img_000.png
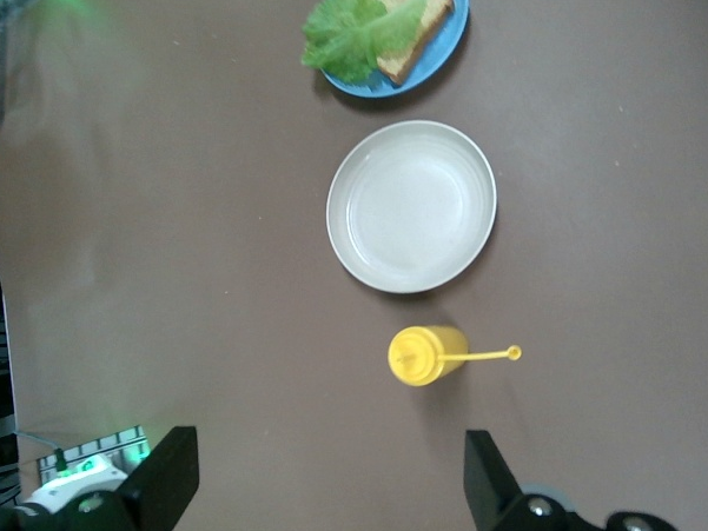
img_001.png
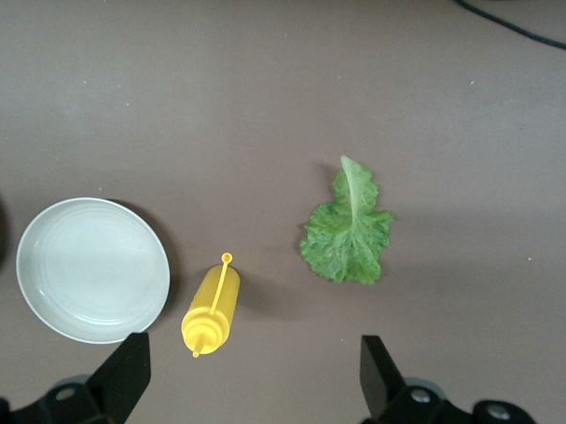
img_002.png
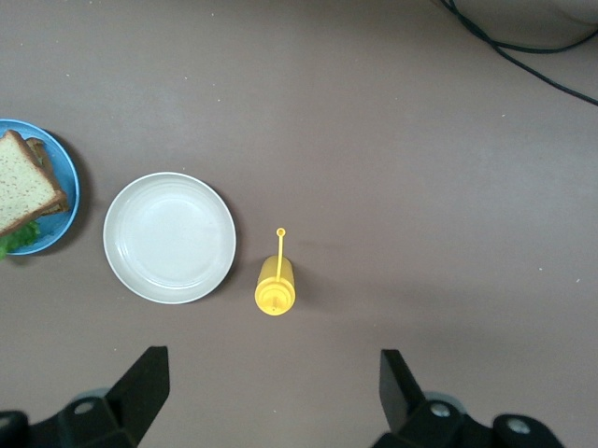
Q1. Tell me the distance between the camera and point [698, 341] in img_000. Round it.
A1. ~0.41 metres

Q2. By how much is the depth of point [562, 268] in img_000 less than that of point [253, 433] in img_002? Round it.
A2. 0.14 metres

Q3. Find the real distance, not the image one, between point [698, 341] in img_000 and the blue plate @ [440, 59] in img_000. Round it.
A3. ~0.40 metres

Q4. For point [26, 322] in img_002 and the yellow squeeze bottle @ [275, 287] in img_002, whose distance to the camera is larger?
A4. Point [26, 322] in img_002

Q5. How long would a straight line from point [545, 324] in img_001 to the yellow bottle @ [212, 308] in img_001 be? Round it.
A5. ~0.47 metres

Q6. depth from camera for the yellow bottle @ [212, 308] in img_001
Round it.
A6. ~0.35 metres

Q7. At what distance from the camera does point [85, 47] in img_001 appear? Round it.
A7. ~0.44 metres

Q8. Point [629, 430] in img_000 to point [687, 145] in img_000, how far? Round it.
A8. ~0.28 metres

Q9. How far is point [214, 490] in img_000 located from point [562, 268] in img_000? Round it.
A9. ~0.51 metres

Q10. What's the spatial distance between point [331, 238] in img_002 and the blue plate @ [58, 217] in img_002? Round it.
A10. ~0.42 metres

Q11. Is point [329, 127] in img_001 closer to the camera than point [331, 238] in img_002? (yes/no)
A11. Yes

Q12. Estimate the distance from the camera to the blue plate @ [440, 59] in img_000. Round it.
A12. ~0.53 metres

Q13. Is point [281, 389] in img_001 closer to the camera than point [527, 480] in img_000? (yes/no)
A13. No

